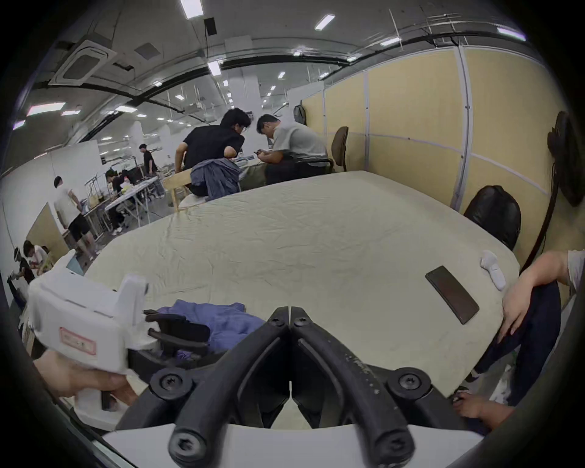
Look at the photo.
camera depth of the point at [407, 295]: 30.8 cm
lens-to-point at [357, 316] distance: 29.7 cm
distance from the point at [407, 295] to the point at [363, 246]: 18.8 cm
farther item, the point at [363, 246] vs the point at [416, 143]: The point at [416, 143]
